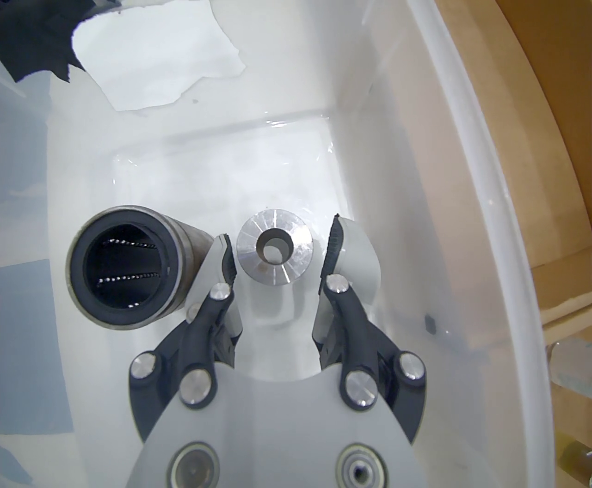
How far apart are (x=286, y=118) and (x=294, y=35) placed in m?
0.053

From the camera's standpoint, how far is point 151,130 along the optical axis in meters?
0.154

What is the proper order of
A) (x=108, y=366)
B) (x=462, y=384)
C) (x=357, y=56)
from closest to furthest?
(x=462, y=384), (x=357, y=56), (x=108, y=366)

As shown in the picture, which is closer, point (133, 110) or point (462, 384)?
point (462, 384)

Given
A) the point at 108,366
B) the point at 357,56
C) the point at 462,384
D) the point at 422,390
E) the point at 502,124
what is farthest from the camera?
the point at 502,124

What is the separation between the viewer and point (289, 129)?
0.171m

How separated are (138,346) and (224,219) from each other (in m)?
0.107

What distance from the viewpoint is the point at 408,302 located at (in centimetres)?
12.0

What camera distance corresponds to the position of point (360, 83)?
12.1 cm

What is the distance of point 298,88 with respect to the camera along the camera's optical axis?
0.144 m

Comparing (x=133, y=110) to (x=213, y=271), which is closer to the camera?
(x=213, y=271)

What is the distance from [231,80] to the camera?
0.127 metres

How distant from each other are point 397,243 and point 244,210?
10.5cm

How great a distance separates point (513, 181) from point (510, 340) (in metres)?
0.172

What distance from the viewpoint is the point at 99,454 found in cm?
14.2

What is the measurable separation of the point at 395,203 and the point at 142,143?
0.593 feet

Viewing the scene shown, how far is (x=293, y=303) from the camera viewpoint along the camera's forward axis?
157 mm

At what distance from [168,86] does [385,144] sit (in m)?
0.124

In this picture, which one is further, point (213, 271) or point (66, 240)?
point (66, 240)

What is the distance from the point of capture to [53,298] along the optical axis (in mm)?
153

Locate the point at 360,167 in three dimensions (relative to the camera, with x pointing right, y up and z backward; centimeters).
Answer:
(4.9, 4.5, -14.5)

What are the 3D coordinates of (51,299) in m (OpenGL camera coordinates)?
(-0.173, -0.047, -0.153)

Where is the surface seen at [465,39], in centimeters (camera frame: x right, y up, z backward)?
(16.5, 17.9, -18.0)
